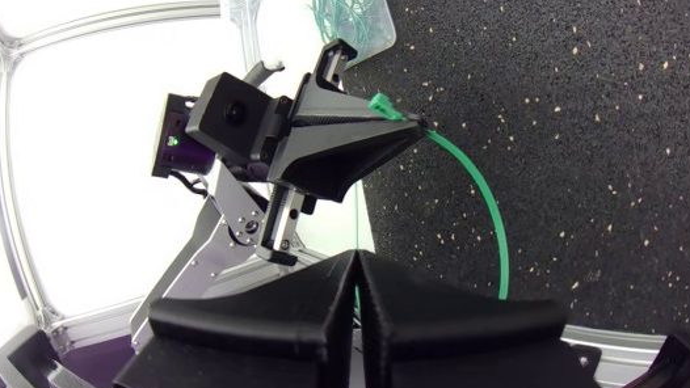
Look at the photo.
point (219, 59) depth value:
70.0 cm
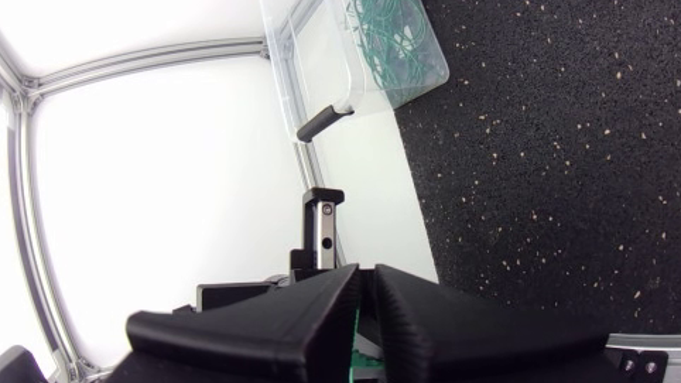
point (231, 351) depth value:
4.1 cm
